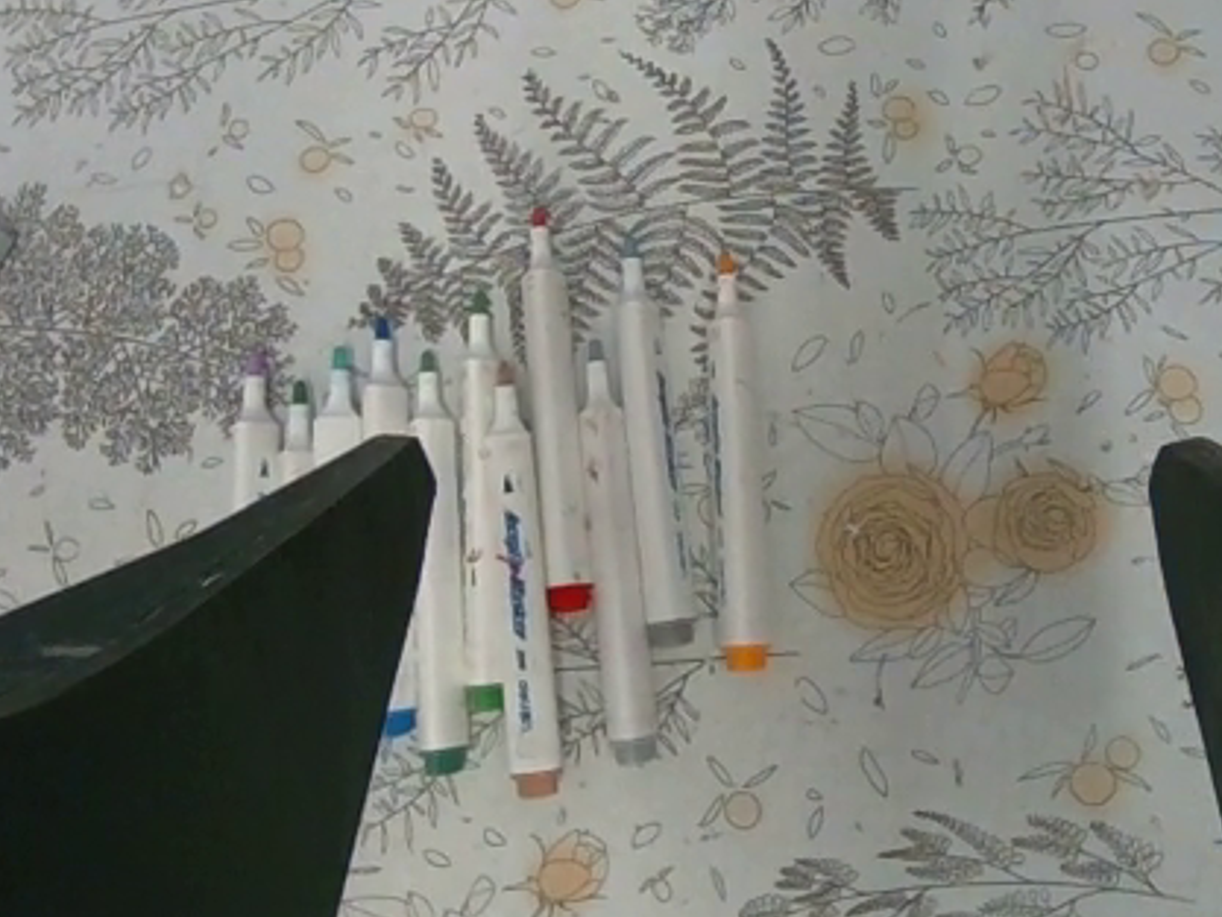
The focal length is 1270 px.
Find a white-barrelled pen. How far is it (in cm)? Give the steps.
Position in the image: (625, 666)
Endpoints: (589, 347), (636, 763)
Size in pixels = sqrt((636 - 589)^2 + (763 - 347)^2) = 419 px
Actual size: about 11.0 cm
Distance from the camera = focal length * actual size / size in pixels = 1270 * 11.0 / 419 = 33.3 cm
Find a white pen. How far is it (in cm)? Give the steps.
Position in the image: (737, 402)
Endpoints: (737, 264), (747, 671)
Size in pixels = sqrt((747 - 737)^2 + (671 - 264)^2) = 407 px
Actual size: about 10.9 cm
Distance from the camera = focal length * actual size / size in pixels = 1270 * 10.9 / 407 = 34.0 cm
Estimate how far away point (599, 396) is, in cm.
34.4
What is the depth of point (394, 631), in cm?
13.9
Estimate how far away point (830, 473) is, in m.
0.343
